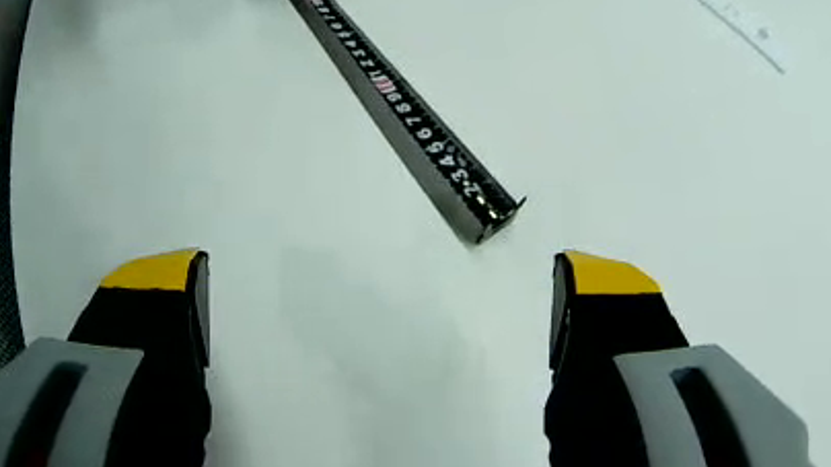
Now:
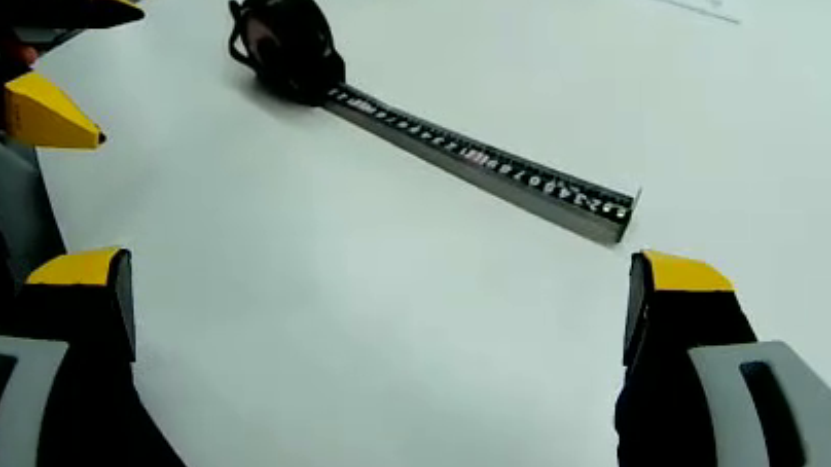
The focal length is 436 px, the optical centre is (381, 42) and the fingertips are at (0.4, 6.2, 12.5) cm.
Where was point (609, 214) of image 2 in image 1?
[480, 208]
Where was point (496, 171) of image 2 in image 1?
[393, 107]
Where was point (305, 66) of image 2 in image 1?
out of view
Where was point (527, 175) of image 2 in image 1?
[420, 124]
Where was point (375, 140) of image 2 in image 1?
[306, 32]
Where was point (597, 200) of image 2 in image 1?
[477, 186]
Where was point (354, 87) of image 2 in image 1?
out of view
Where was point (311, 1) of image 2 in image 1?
out of view
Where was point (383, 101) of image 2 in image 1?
out of view
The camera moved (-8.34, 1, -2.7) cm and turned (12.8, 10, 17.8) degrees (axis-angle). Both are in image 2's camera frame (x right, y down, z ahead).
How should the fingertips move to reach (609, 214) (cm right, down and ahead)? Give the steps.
Same point in image 1: (480, 208)
Lens distortion: too large to triangulate
Estimated depth ≈ 20.2 cm
Right of the camera ≈ 12.5 cm
Down from the camera ≈ 9.4 cm
From the fingertips = (right, down, depth) - fingertips = (12.5, 9.4, 20.2) - (0.4, 6.2, 12.5) = (12.1, 3.2, 7.7) cm
Between the fingers? no
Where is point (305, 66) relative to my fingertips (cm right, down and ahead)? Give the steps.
Same point in image 1: out of view, so can't triangulate
Estimated depth ≈ 32.5 cm
Right of the camera = (x - centre x) · depth / focal length = (305 - 381) · 32.5 / 436 = -5.7 cm
Down from the camera = (y - centre y) · depth / focal length = (66 - 42) · 32.5 / 436 = 1.8 cm
From the fingertips = (right, down, depth) - fingertips = (-5.7, 1.8, 32.5) - (0.4, 6.2, 12.5) = (-6.1, -4.4, 20.0) cm
Between the fingers? no
